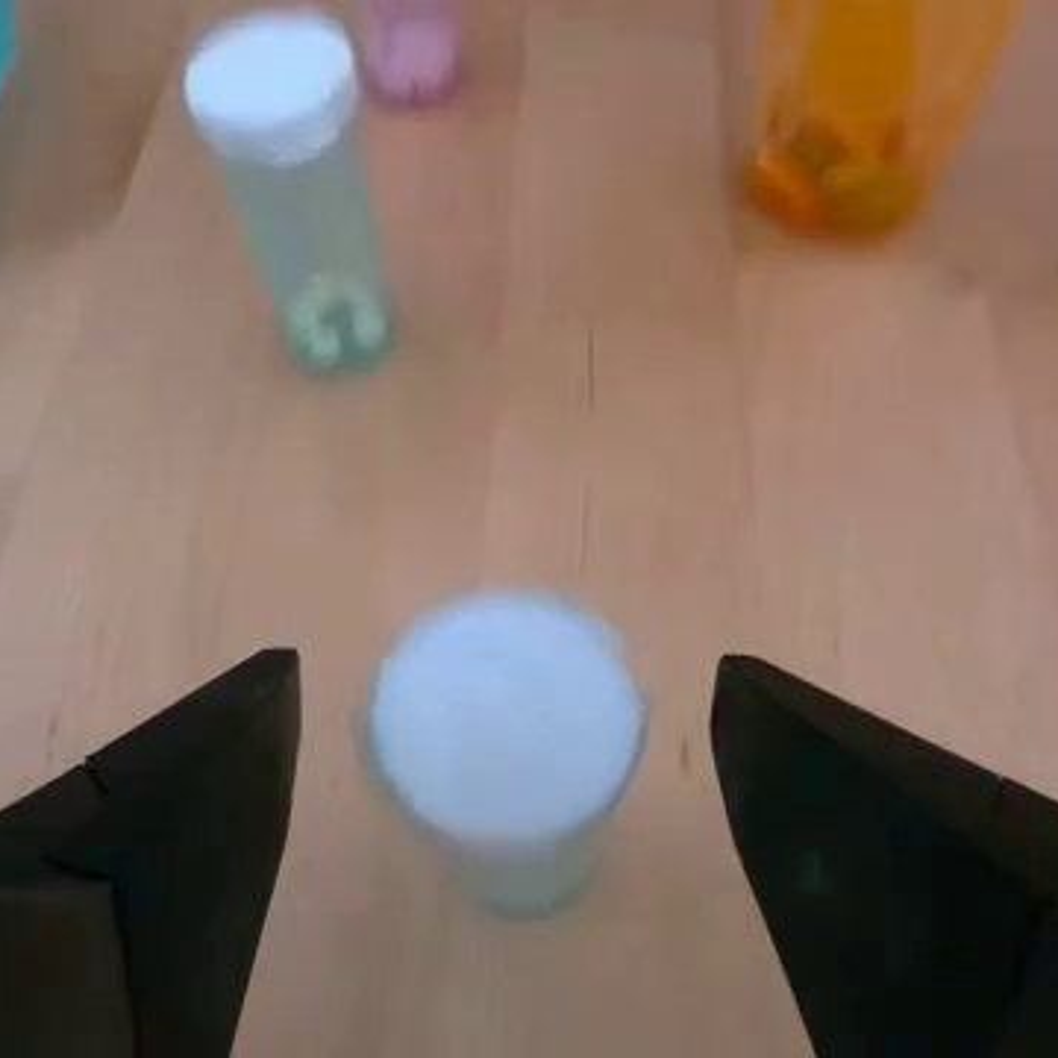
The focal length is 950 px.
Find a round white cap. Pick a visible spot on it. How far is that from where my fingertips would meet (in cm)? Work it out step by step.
Where the fingertips would meet: pixel (512, 705), depth ≈ 11.0 cm
Round white cap: pixel (509, 706), depth ≈ 9.3 cm
Forward = object depth − fingertip depth = 9.3 − 11.0 = -1.7 cm
Right of the fingertips ≈ -0.2 cm
Down from the fingertips ≈ -0.3 cm
Distance = √(forward² + right² + down²) = √((-1.7)² + (-0.2)² + (-0.3)²) = 1.7 cm
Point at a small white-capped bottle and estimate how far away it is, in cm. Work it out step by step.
Position in the image: (274, 92)
Edge pixels: (233, 201), (367, 182)
Span in the image = √((367 − 233)² + (201 − 182)²) = 135 px
True span ≈ 2.2 cm
Distance = focal length × true span ÷ span in the image = 950 × 2.2 ÷ 135 = 15.5 cm
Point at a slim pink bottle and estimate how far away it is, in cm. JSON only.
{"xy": [418, 86], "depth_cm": 22.8}
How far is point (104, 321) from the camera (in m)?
0.209
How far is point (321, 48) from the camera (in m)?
0.147
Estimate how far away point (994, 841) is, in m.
0.064
